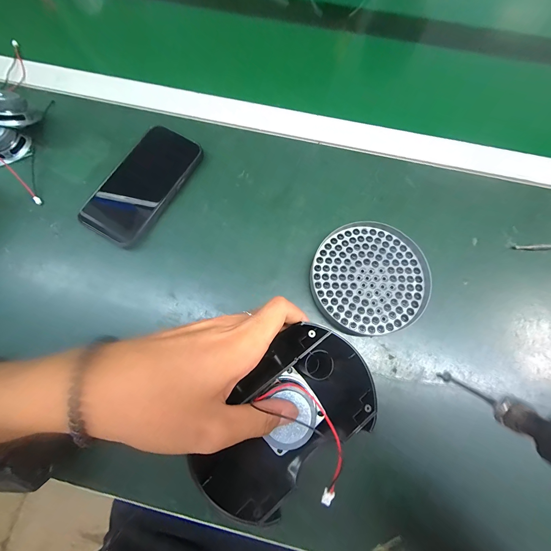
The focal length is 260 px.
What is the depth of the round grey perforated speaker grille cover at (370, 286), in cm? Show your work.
Edge pixels: (309, 279), (431, 279)
Actual size parallel to the image plane ≈ 12.5 cm
Apparent size = 431 − 309 = 122 px
Distance from the camera = focal length × actual size / apparent size = 260 × 12.5 / 122 = 26.6 cm
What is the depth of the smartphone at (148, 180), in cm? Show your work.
Edge pixels: (179, 134), (103, 236)
Actual size parallel to the image plane ≈ 14.4 cm
Apparent size = √((179 − 103)² + (236 − 134)²) = 127 px
Distance from the camera = focal length × actual size / apparent size = 260 × 14.4 / 127 = 29.5 cm
